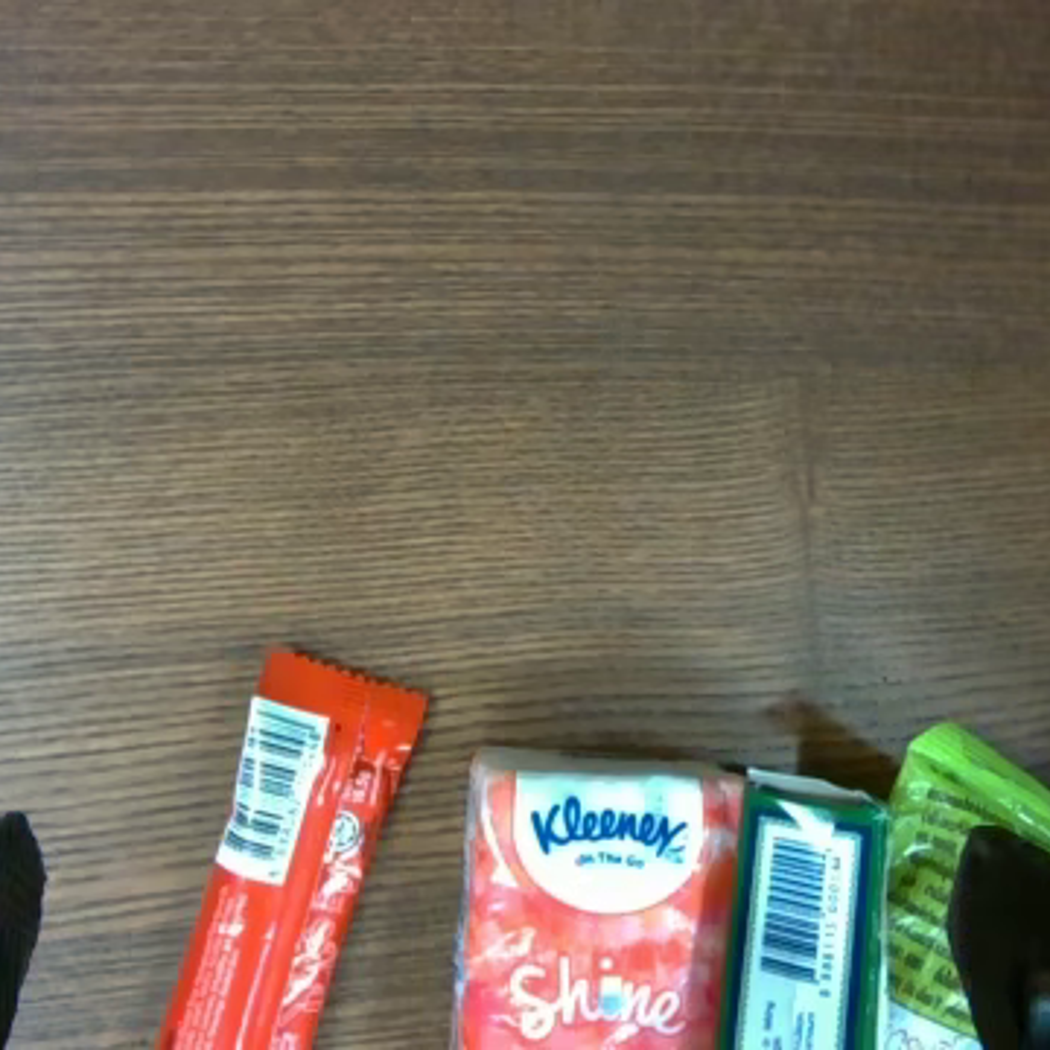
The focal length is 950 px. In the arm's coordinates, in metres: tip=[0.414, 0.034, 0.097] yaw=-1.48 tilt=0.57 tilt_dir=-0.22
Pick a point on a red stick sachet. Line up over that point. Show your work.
Red stick sachet: pixel (333, 727)
Going straight down, the gripper lands at: (403, 744)
Error right in the image ≈ -0.014 m
Error up in the image ≈ 0.003 m
Image right, in the arm's axes = (cos(yaw), sin(yaw)) = (cos(-1.48), sin(-1.48)) = (0.091, -0.996)
Image up, in the arm's axes = (-sin(yaw), cos(yaw)) = (0.996, 0.091)
Move = error right × image right + error up × image up = -0.014 × (0.091, -0.996) + 0.003 × (0.996, 0.091) = (0.002, 0.014) m
Target = tip + move = (0.414, 0.034) + (0.002, 0.014) = (0.416, 0.048) m
Length of the move = √(0.002² + 0.014²) = 0.014 m
Lined up before moving (within 0.02 m)? 0.014 < 0.02, so yes
